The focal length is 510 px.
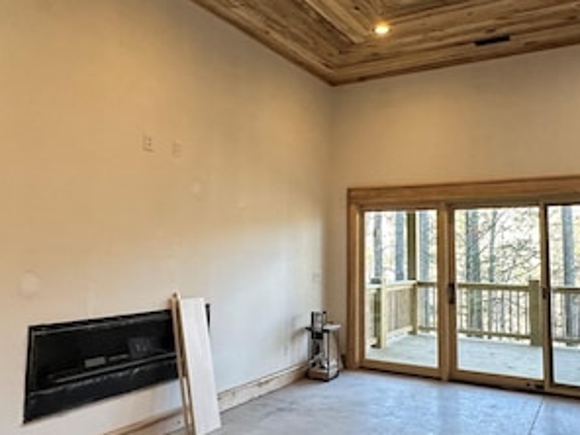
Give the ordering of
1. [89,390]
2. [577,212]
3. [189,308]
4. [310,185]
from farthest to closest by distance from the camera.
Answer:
[310,185], [577,212], [189,308], [89,390]

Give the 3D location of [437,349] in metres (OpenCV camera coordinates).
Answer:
(1.67, 1.47, 5.74)

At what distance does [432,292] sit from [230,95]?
3.19 metres

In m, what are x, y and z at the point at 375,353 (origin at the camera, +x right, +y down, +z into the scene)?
(1.06, 1.67, 6.35)

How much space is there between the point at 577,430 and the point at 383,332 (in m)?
2.67

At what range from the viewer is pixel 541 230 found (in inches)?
206

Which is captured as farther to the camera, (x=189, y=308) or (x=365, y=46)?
(x=365, y=46)

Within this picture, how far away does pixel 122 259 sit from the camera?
375 centimetres

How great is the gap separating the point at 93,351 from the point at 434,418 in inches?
110

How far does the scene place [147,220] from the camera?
395 cm

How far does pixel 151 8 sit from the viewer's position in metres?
3.99

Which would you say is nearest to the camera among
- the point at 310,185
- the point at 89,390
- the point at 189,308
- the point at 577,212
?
the point at 89,390

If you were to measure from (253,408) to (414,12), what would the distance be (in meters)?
3.82

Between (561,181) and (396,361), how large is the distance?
2.75 meters

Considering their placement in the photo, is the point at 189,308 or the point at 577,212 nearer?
the point at 189,308

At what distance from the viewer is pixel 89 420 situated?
350 cm

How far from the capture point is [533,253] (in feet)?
17.5

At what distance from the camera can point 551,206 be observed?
5201 mm

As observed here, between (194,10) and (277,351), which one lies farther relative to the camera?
(277,351)

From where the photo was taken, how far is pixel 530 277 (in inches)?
213

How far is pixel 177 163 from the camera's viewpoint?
4235 mm

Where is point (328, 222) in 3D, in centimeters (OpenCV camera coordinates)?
(49, 5, 639)

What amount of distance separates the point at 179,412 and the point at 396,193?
3329 millimetres
